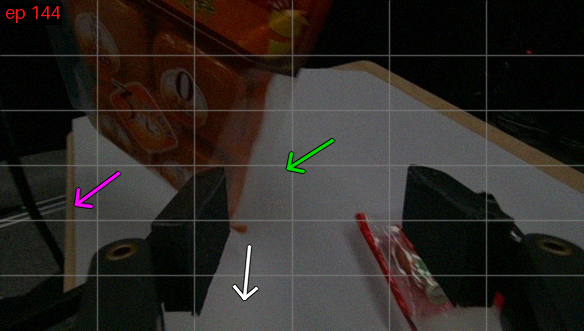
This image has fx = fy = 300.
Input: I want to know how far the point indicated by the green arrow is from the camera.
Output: roughly 36.7 centimeters
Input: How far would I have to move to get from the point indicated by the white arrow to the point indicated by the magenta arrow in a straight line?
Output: roughly 21.6 centimeters
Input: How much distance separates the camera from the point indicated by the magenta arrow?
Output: roughly 31.9 centimeters
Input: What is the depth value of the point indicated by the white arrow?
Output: roughly 24.6 centimeters
